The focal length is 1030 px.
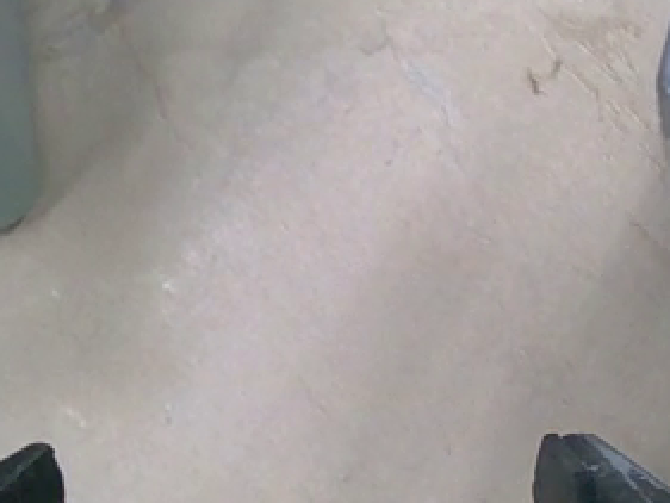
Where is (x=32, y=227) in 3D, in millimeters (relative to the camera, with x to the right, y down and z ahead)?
(-107, -8, 367)

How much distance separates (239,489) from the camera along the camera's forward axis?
0.331 meters

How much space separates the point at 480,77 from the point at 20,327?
7.42 inches

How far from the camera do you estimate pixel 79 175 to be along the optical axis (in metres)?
0.375

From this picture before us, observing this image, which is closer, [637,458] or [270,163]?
[637,458]

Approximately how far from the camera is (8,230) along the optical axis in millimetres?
367

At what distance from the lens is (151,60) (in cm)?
39.1

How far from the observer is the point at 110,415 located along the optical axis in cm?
34.1

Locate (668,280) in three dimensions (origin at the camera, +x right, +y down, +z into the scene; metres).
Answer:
(0.116, 0.010, 0.351)

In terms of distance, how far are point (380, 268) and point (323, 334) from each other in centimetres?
3.1

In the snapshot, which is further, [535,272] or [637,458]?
[535,272]

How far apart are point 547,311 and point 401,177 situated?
7.1 cm

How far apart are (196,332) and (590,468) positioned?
0.238m

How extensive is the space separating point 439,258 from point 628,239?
0.219 feet

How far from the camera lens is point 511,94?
0.380 meters

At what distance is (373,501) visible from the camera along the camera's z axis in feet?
1.073

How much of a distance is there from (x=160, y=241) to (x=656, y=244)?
0.174 metres

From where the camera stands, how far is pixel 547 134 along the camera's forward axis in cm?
37.4

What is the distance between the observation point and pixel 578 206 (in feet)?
1.191

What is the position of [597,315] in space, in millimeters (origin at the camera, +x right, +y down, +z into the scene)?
(90, 22, 348)
